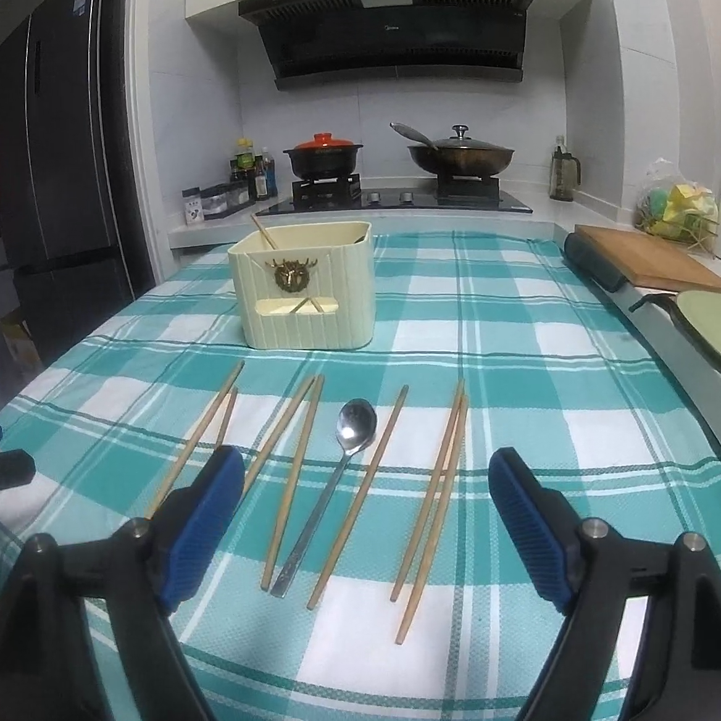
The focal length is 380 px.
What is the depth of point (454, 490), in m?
0.256
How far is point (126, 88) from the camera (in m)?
0.678
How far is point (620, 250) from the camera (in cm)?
49.9
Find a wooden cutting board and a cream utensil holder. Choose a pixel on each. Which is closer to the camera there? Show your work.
Wooden cutting board: at (649, 261), depth ≈ 45.5 cm
Cream utensil holder: at (310, 289), depth ≈ 40.5 cm
Comparison: 40.5 < 45.5
Closer to the camera: cream utensil holder
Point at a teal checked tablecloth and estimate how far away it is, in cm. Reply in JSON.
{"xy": [526, 388], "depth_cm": 35.1}
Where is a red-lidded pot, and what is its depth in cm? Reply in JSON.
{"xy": [325, 153], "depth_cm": 100.4}
